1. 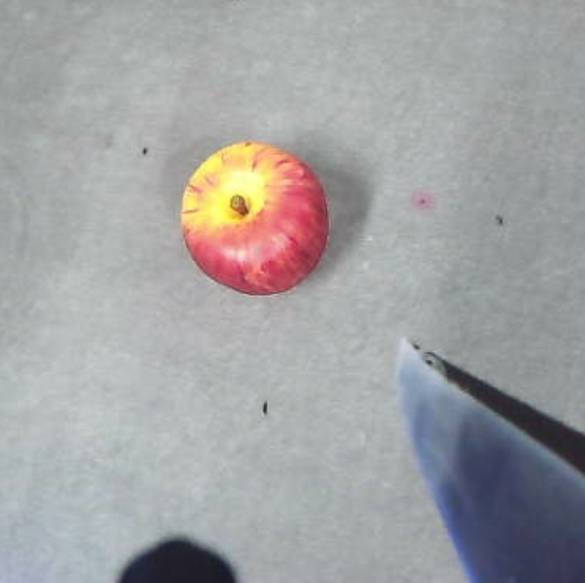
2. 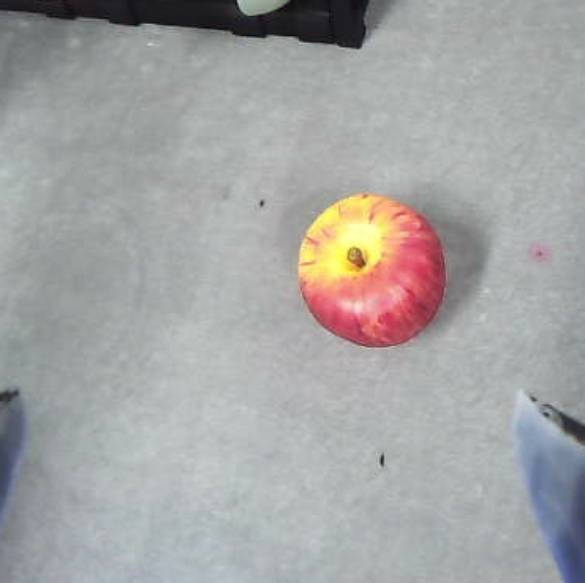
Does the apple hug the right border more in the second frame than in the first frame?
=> yes
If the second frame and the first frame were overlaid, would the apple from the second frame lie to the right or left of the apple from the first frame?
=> right
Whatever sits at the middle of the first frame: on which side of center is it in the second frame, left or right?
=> right
